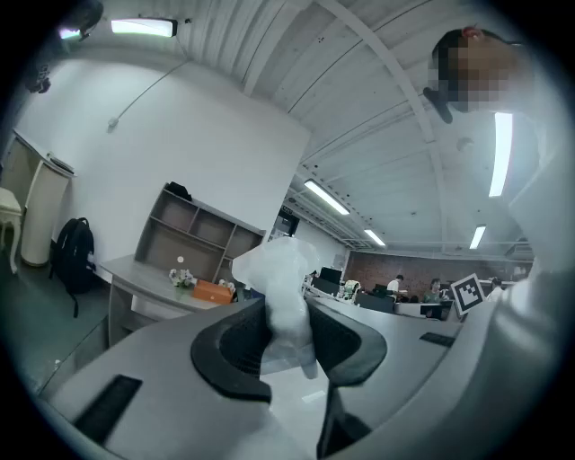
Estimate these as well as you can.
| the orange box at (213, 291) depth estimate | 0.7m. |
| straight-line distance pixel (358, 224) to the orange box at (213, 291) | 3.6m. |
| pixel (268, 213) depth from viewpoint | 1.3m. |
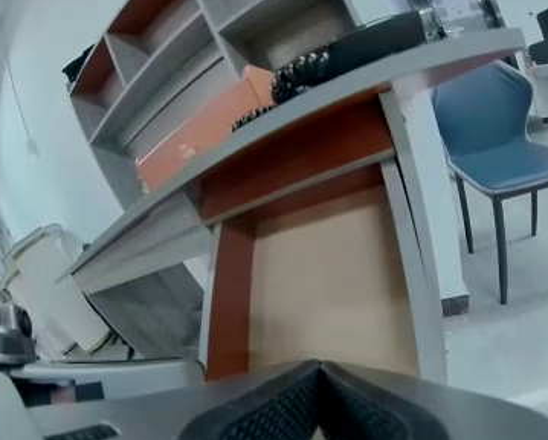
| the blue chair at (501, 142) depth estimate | 0.6m. |
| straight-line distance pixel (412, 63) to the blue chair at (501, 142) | 1.0m. |
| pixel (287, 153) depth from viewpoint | 0.2m. |
